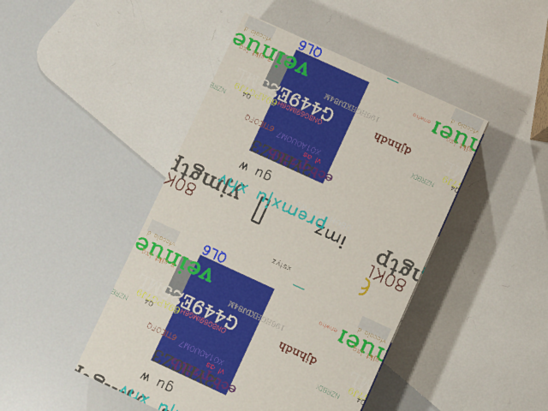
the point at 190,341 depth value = 20.0in
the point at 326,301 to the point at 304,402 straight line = 2.0in
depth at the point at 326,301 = 20.0in
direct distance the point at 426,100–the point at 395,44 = 1.9in
